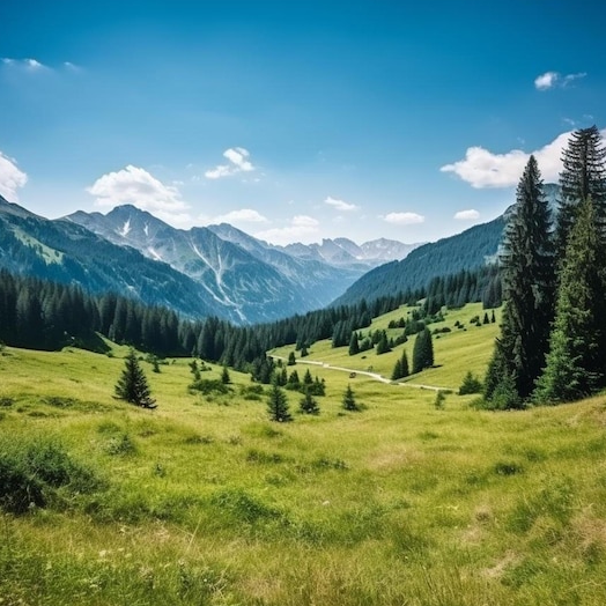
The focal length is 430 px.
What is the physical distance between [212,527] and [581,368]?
101ft

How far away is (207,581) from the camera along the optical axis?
5.09 meters

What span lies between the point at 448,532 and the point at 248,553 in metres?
5.13

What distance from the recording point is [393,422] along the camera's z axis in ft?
94.2

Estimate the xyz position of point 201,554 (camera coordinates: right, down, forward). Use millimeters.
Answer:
(-1469, 3664, 6151)

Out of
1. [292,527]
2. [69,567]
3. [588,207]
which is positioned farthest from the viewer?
[588,207]

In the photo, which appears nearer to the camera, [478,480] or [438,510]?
[438,510]

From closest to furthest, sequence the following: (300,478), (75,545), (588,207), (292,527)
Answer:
(75,545)
(292,527)
(300,478)
(588,207)

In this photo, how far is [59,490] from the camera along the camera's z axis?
30.8 ft

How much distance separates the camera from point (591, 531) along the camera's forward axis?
7.07m

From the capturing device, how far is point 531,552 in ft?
24.7

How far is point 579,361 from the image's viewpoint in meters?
31.5

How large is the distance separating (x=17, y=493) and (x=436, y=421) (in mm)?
23518

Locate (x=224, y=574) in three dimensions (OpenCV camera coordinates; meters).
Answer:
(-1.00, 3.47, 5.39)

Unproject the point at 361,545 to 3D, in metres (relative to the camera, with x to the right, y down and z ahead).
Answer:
(1.23, 5.12, 8.90)

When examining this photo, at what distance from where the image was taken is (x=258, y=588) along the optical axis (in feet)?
16.3

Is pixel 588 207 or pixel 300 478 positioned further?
pixel 588 207

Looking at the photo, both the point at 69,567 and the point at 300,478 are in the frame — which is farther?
the point at 300,478

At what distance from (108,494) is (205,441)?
8.25 metres

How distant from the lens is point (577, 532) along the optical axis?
7289 millimetres

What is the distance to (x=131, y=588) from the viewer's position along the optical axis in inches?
186

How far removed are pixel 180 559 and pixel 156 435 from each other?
13709 mm

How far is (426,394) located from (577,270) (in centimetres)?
4293
